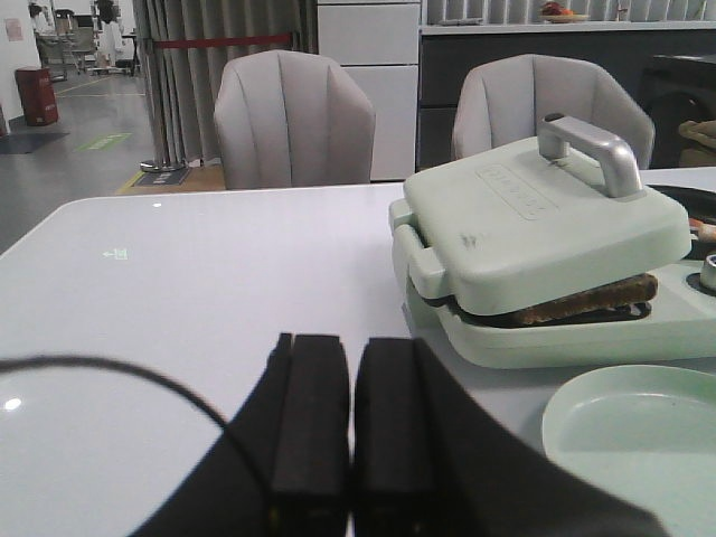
camera-nearest of point (311,416) and point (606,99):
point (311,416)
point (226,152) distance from viewpoint (centimetres):
156
point (392,405) z distance from camera (centimetres):
9
point (316,135) camera distance (centimetres):
172
point (47,284) vs point (266,404) closest:
point (266,404)
Euclidean point (266,404)–point (47,284) (centimetres):
59
